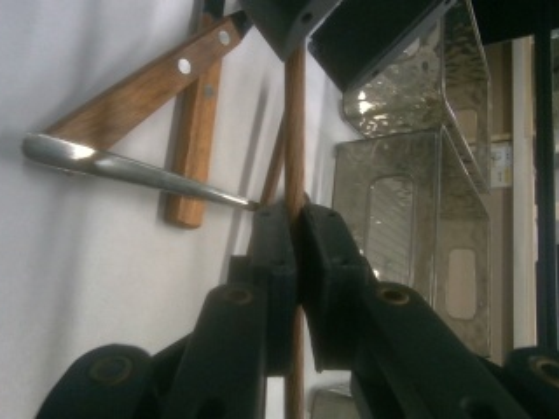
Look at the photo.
Q: State how much farther from the camera the spot at pixel (163, 35) is than the spot at pixel (21, 224).
A: 2.2 centimetres
B: 10.3 centimetres
C: 4.8 centimetres
D: 22.3 centimetres
A: C: 4.8 centimetres
Q: Work out which of the spot at pixel (420, 261) and the spot at pixel (465, 208) is closer to the camera.
A: the spot at pixel (465, 208)
B: the spot at pixel (420, 261)
A: B: the spot at pixel (420, 261)
Q: What is the distance between the spot at pixel (21, 224) and the spot at pixel (62, 247), measured point to point?
A: 1.5 centimetres.
Q: What's the depth to the spot at pixel (397, 123)?
A: 29.9 centimetres
B: 7.0 centimetres
C: 3.4 centimetres
D: 14.5 centimetres
A: A: 29.9 centimetres
Q: Give the depth of the spot at pixel (137, 157) relative to the camera.
A: 32.5 centimetres
B: 6.8 centimetres
C: 14.9 centimetres
A: C: 14.9 centimetres
Q: Length of the straight line joining the spot at pixel (465, 208) and the spot at pixel (163, 35)?
A: 56.0 centimetres
B: 40.0 centimetres
C: 78.5 centimetres
D: 110.1 centimetres
A: B: 40.0 centimetres
Q: At what distance from the camera does the spot at pixel (62, 247) appear?
A: 12.4 centimetres
B: 19.1 centimetres
A: A: 12.4 centimetres
Q: Let me check the distance from the spot at pixel (137, 157) to the spot at pixel (420, 261).
A: 17.3 centimetres
B: 11.6 centimetres
A: A: 17.3 centimetres
